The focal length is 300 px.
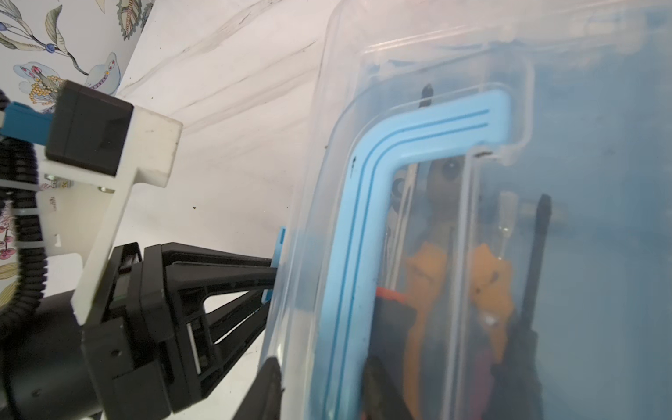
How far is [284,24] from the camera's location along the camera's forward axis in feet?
1.135

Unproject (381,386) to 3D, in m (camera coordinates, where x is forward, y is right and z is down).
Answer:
(0.079, 0.012, 0.044)

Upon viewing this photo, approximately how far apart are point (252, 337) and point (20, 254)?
0.112 metres

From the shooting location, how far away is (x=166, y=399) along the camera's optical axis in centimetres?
11.7

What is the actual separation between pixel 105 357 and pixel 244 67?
335 mm

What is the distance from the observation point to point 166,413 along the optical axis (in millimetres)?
117

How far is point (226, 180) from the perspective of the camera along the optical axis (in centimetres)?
32.0

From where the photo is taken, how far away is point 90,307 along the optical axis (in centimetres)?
10.8

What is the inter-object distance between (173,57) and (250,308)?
428 millimetres

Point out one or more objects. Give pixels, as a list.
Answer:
- pliers (423, 278)

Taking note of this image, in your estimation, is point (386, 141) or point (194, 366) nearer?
point (386, 141)

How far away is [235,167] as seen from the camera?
1.049 feet

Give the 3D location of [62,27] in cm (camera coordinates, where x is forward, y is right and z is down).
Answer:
(45.7, -45.3, -28.3)

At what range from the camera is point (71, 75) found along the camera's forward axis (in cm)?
48.0

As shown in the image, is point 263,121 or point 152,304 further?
point 263,121

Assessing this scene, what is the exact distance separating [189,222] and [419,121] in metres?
0.302

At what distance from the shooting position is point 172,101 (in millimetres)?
409
